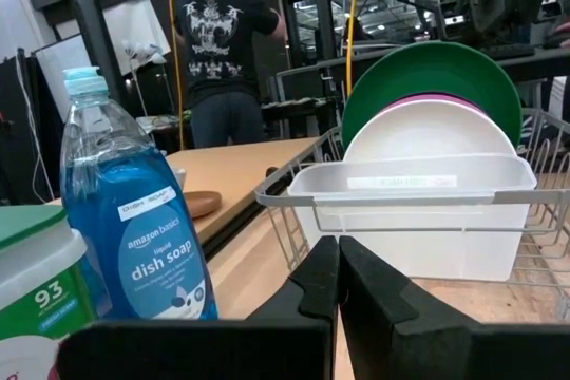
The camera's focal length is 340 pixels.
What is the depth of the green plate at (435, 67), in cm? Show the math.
Actual span ≈ 22.5 cm
Opposite edges: (351, 94), (516, 93)
Apparent span = √((516 - 351)² + (94 - 93)²) = 165 px
Depth = focal length · actual span / apparent span = 340 · 22.5 / 165 = 46.4 cm
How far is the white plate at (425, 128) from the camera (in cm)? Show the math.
Actual span ≈ 14.3 cm
Opposite edges: (359, 132), (497, 125)
Apparent span = √((497 - 359)² + (132 - 125)²) = 138 px
Depth = focal length · actual span / apparent span = 340 · 14.3 / 138 = 35.2 cm
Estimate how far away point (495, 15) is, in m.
0.480
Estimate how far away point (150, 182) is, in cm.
30.3
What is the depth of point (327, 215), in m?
0.313
